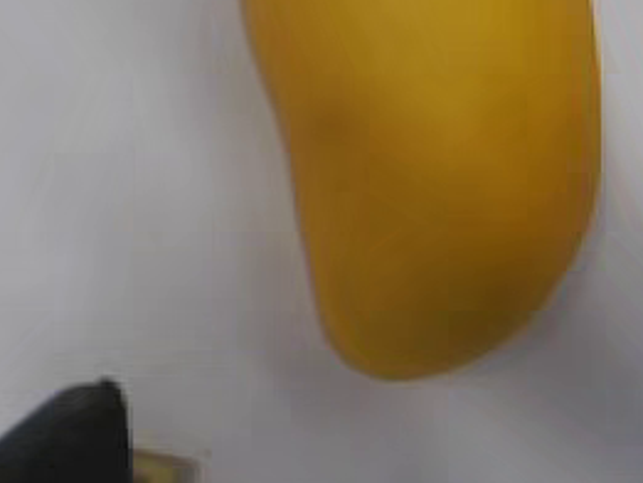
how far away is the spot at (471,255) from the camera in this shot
About 20.2cm.
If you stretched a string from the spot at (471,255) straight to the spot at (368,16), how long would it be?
About 4.4cm.
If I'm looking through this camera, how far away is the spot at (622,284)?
About 25.3cm.
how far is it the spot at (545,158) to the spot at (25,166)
About 10.6cm.
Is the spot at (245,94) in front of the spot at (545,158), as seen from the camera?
No.
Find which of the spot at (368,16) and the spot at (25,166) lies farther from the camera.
The spot at (25,166).
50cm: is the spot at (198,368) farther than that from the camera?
No.
